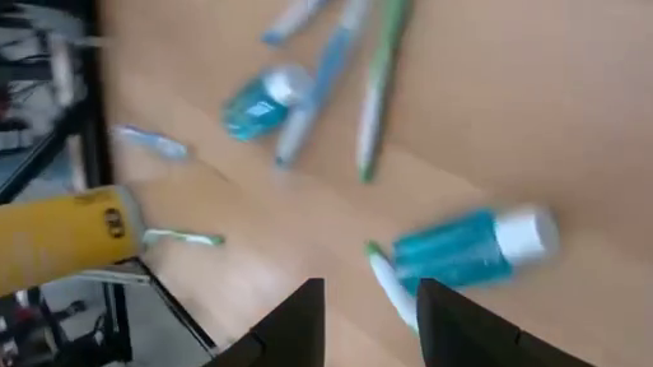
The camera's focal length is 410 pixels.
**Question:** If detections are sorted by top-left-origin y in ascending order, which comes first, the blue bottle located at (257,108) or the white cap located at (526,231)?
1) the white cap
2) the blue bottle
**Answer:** 2) the blue bottle

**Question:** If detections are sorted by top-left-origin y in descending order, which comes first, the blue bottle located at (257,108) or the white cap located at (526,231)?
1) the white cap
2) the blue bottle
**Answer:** 1) the white cap

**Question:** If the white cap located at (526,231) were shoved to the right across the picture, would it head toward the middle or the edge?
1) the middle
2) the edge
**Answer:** 2) the edge

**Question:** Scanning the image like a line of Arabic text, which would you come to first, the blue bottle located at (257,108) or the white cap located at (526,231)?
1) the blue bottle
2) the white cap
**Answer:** 2) the white cap

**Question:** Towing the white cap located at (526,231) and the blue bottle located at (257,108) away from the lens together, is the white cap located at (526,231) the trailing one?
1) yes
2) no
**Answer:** 1) yes

